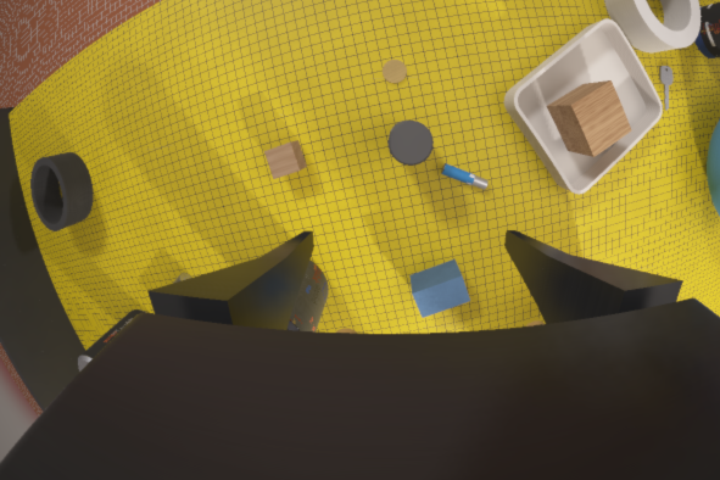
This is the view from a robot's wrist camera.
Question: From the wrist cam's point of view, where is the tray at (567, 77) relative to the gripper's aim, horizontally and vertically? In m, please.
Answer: 0.165 right, 0.094 up

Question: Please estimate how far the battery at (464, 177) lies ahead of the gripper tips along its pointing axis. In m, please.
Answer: 0.168

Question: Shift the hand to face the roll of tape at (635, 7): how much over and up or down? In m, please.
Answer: 0.225 right, 0.170 up

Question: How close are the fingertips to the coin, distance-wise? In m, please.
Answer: 0.200

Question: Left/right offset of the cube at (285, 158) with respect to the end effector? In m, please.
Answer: 0.098 left

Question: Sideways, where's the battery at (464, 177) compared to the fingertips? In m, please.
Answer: 0.060 right

